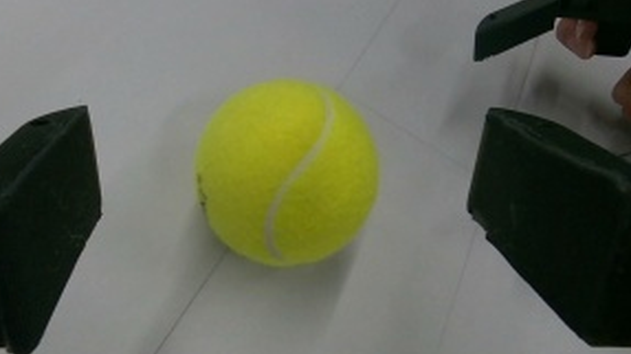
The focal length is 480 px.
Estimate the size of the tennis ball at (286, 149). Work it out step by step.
True size ~ 6.2 cm
Opposite edges: (286, 80), (286, 264)
Size in pixels = 264 - 80 = 184 px
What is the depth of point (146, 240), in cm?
18.4
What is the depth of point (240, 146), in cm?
14.8
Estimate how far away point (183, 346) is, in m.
0.17
